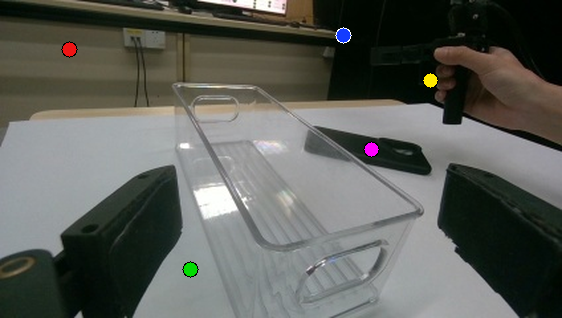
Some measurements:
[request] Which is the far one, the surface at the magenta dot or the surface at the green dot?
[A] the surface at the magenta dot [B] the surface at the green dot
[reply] [A]
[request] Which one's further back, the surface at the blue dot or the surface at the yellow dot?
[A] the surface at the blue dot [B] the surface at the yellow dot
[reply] [A]
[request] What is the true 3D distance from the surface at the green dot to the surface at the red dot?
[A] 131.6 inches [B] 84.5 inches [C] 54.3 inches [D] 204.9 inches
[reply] [C]
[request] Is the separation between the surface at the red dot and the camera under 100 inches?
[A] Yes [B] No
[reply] [A]
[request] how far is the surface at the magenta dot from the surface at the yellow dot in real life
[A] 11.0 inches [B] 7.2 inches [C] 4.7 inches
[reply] [C]
